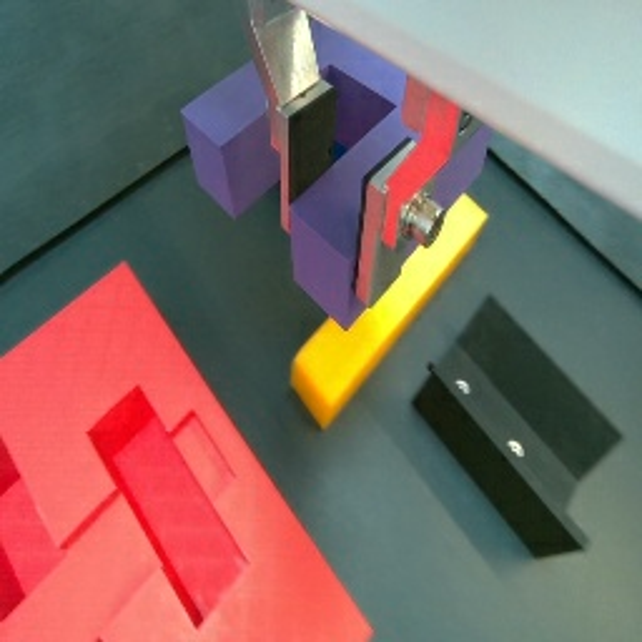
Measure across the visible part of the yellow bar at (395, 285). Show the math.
Actual size: about 19.9 cm
Edges: (304, 400), (467, 196)
Apparent size = sqrt((467 - 304)^2 + (400 - 196)^2) = 261 px
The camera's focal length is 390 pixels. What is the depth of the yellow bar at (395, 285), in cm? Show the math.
Distance from the camera = focal length * actual size / apparent size = 390 * 19.9 / 261 = 29.7 cm
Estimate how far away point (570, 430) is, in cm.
29.2
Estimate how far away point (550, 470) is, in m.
0.29
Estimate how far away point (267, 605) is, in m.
0.20
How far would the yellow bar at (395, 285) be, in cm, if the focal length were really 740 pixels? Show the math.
Distance from the camera = focal length * actual size / apparent size = 740 * 19.9 / 261 = 56.4 cm
